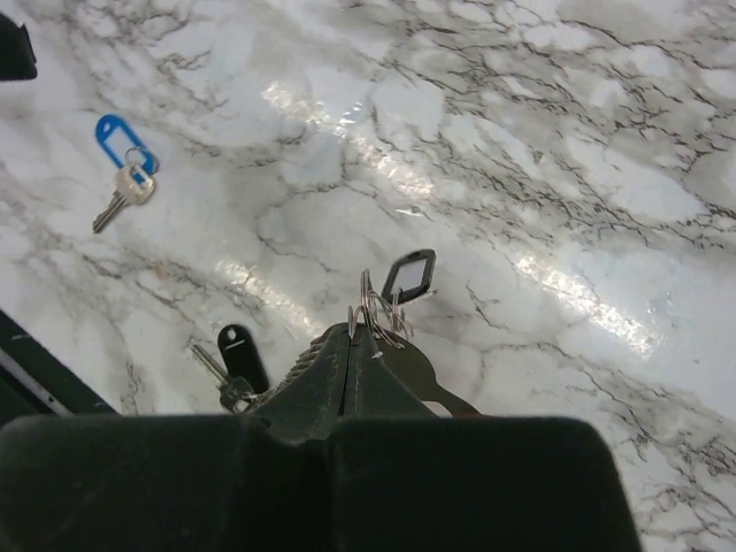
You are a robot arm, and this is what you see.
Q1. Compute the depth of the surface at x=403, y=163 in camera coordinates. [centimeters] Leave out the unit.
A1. 25.2

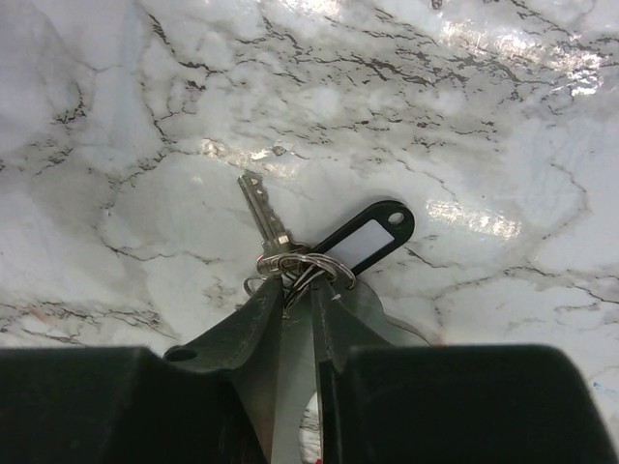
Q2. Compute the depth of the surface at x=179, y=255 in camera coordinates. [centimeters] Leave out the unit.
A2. 16.8

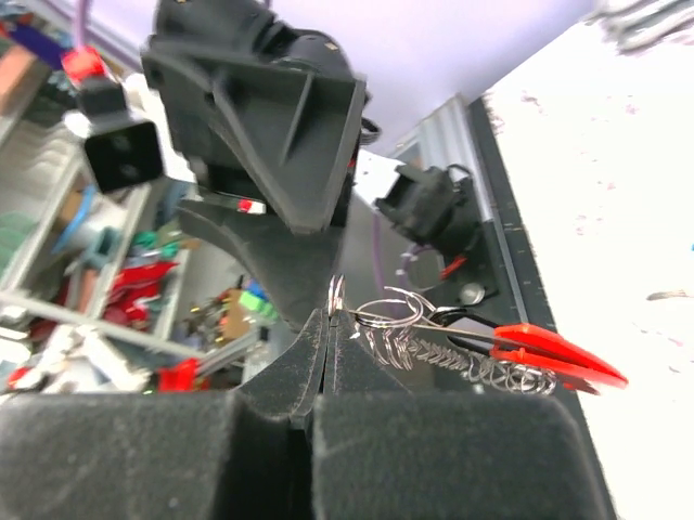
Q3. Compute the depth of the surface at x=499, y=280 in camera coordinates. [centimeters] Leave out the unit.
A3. 51.6

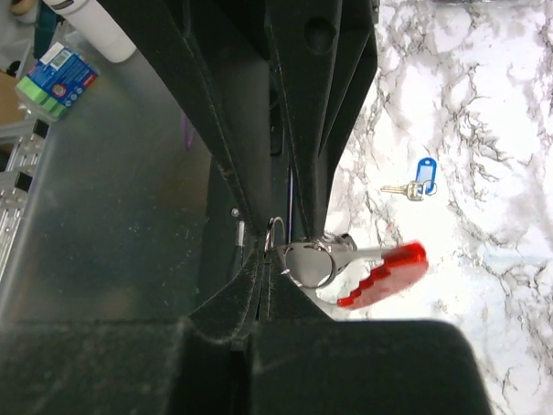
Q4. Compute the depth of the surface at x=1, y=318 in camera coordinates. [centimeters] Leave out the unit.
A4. 57.8

